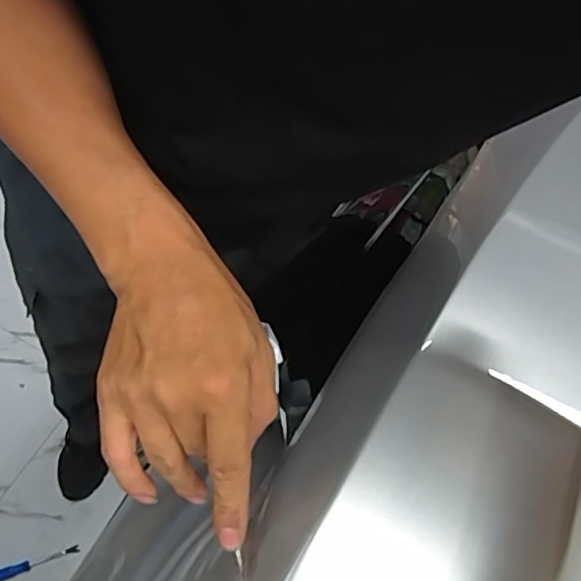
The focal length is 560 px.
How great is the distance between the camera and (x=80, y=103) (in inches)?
12.28

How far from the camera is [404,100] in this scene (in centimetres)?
28.6

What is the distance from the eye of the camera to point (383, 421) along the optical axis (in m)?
0.361

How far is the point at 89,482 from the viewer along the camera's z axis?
47.77 inches

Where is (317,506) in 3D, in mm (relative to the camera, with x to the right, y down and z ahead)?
(16, 129, 332)

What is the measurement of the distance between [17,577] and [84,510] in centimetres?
17.9

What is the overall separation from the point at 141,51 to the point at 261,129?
86mm

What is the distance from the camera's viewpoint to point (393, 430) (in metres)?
0.358

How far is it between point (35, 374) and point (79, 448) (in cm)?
23.4

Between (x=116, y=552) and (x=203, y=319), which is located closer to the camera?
(x=203, y=319)

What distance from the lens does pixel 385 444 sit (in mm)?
353

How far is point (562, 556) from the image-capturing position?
0.330m

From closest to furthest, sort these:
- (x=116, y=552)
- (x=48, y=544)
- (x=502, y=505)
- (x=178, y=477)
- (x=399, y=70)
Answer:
(x=399, y=70)
(x=178, y=477)
(x=502, y=505)
(x=116, y=552)
(x=48, y=544)

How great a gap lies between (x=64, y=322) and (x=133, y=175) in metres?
0.565

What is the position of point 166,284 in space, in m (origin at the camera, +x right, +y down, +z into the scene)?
(-0.066, -0.003, 0.292)

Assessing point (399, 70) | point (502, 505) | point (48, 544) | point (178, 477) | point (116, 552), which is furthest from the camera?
point (48, 544)

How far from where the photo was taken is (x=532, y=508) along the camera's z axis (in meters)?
0.343

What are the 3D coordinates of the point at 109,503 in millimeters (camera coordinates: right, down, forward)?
(-405, 477, 1218)

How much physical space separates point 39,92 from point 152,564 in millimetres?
297

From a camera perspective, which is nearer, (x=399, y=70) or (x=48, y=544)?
(x=399, y=70)

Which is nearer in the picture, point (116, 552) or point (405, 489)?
point (405, 489)

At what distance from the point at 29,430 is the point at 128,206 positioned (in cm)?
117.1

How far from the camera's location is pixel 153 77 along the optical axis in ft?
1.155
